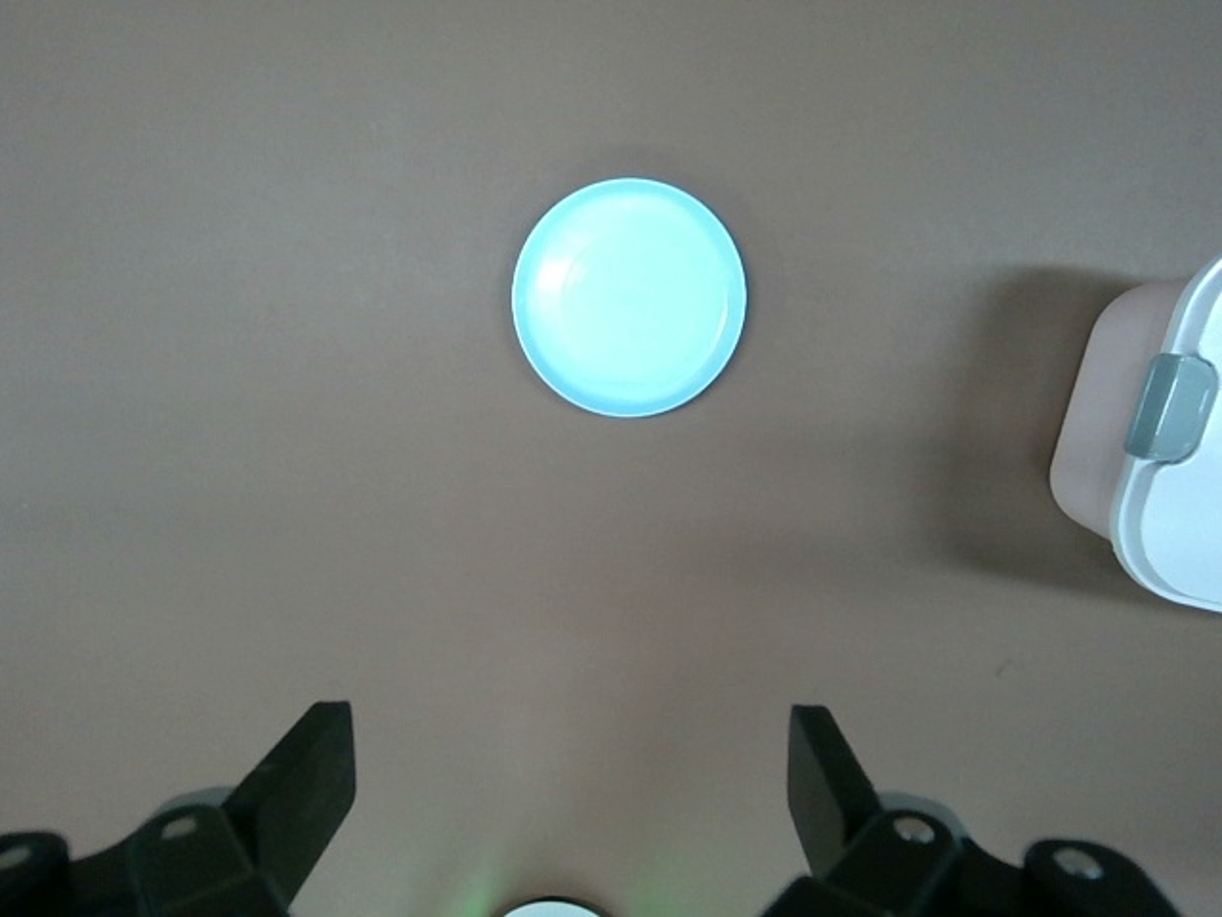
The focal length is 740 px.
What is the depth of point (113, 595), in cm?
67.1
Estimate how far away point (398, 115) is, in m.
0.585
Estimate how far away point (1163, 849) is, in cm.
66.7
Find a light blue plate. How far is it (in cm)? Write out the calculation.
Position in the image: (631, 285)
Endpoints: (629, 178), (629, 415)
Apparent size = 415 - 178 = 237 px
True size ~ 18.5 cm
Depth = focal length * true size / apparent size = 740 * 18.5 / 237 = 57.8 cm
